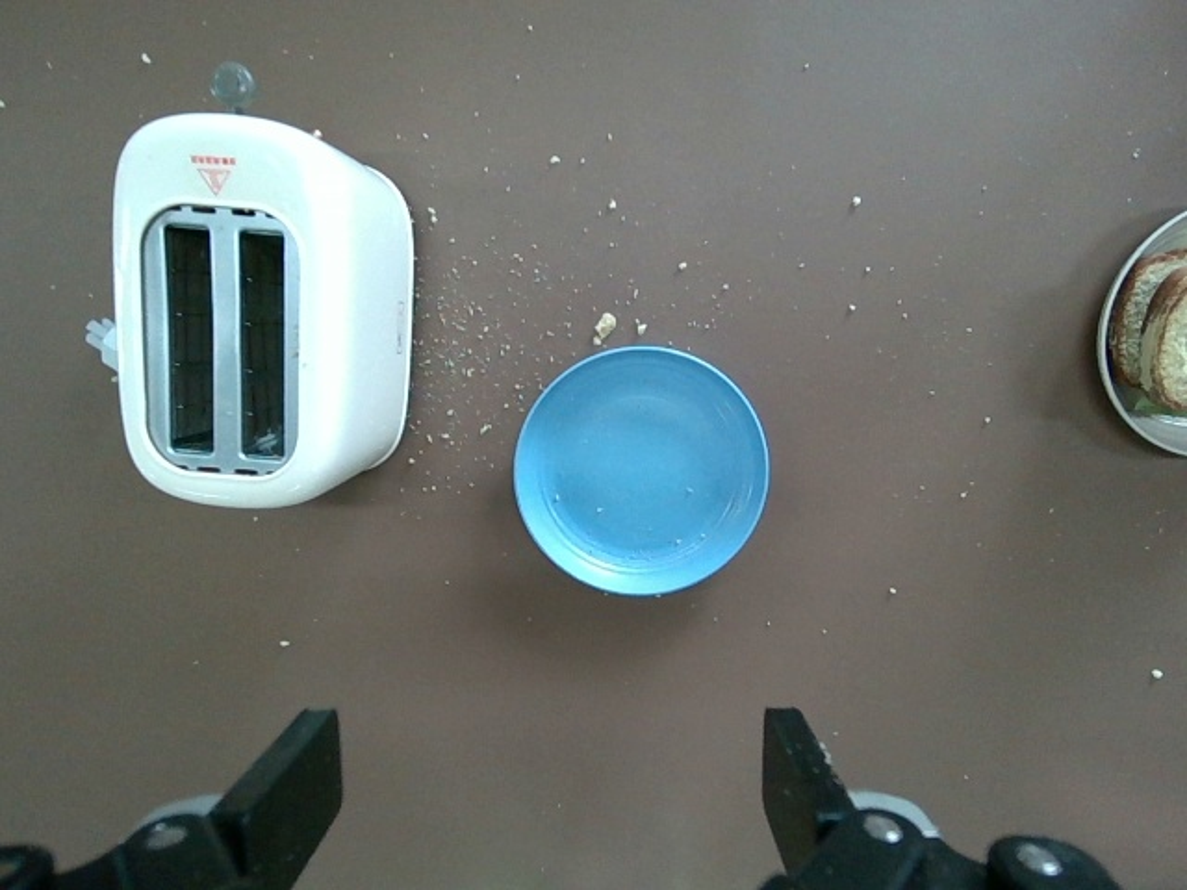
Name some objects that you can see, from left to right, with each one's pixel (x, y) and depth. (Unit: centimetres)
- white toaster: [258, 343], 41.7 cm
- blue plate: [638, 470], 57.4 cm
- bread slice: [1134, 297], 52.7 cm

